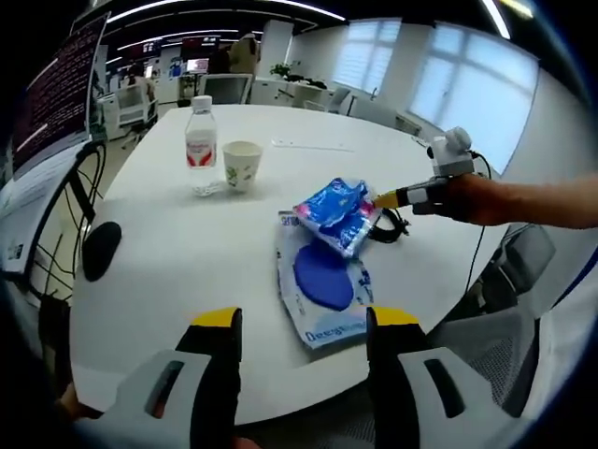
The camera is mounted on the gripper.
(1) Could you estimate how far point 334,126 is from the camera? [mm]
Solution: Approximately 863 mm
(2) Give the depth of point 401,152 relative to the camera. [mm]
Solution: Approximately 847 mm
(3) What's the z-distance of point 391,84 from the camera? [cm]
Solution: Approximately 242.2 cm
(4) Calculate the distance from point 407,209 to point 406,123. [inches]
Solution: Approximately 89.4 in
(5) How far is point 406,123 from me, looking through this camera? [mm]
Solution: Approximately 2054 mm
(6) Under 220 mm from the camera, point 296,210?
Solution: No
